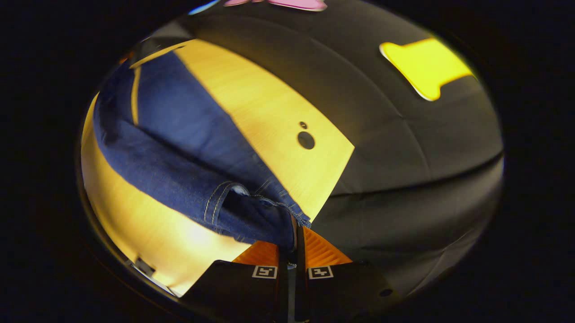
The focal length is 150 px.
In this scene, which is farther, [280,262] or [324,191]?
[324,191]

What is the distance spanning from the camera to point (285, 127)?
36.7 centimetres

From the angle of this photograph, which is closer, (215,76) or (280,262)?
(280,262)

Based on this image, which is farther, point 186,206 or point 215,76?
point 215,76

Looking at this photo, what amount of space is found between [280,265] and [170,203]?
0.537ft

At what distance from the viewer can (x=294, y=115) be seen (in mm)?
398

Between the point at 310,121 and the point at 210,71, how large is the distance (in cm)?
39.9

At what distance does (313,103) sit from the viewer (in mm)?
438

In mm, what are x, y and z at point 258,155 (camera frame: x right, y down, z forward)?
(-64, -23, 303)

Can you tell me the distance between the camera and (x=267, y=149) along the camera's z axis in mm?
324

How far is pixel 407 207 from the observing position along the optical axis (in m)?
0.367

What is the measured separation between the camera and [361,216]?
0.510 metres

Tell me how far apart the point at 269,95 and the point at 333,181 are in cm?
33.7

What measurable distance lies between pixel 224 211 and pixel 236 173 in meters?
0.136

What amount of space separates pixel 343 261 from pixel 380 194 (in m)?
0.546

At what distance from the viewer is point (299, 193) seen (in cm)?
31.7

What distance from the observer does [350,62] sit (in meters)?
0.203

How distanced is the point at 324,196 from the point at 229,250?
0.258 metres

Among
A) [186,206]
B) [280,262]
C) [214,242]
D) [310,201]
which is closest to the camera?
[280,262]

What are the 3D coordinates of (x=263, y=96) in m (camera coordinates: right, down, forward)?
(-0.075, -0.230, 0.375)

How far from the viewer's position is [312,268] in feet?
0.217

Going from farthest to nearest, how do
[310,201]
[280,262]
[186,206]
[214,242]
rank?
[310,201], [214,242], [186,206], [280,262]

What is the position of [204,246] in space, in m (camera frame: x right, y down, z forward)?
(-0.163, 0.180, 0.199)
